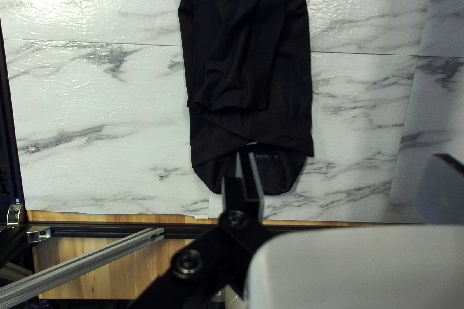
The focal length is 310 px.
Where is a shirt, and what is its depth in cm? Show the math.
Position in the image: (252, 125)
Edge pixels: (187, 99), (312, 93)
Size in pixels = √((312 - 187)² + (99 - 93)²) = 125 px
True size ≈ 18.8 cm
Distance from the camera = focal length · true size / size in pixels = 310 · 18.8 / 125 = 46.6 cm
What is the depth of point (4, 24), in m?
0.438
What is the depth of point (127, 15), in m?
0.439
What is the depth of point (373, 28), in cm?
45.3
